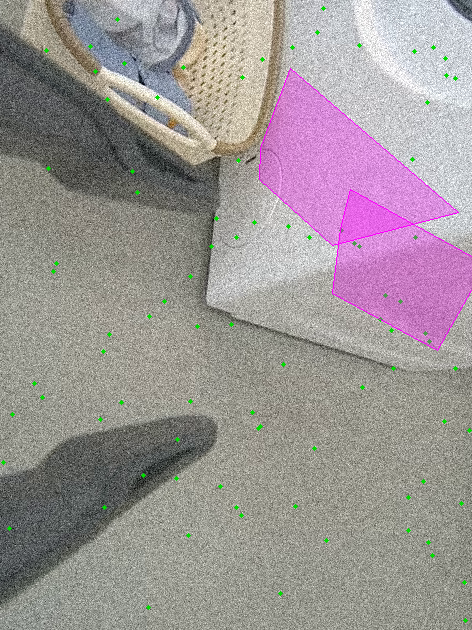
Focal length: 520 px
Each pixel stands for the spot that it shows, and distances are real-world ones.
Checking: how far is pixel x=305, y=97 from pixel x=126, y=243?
0.225 m.
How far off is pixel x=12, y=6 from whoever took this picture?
0.477 m.
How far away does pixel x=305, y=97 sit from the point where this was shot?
0.494 m.
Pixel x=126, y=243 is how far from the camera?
0.519 m.
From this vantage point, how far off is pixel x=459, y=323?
0.503 m.
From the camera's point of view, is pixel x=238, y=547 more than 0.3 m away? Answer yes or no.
Yes.
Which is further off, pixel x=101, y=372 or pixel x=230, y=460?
Pixel x=230, y=460.
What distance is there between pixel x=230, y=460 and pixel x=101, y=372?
0.171 m.
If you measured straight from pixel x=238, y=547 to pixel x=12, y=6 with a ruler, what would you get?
0.562 m.
